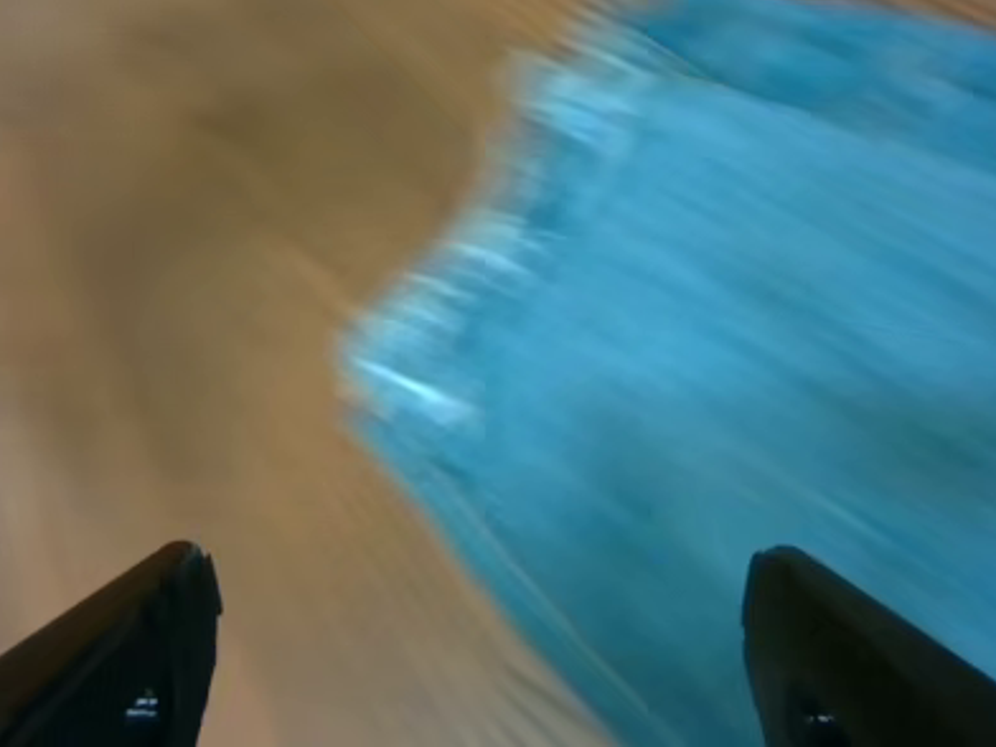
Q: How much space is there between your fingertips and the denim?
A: Distance from the fingertips to the denim: 7.1 inches.
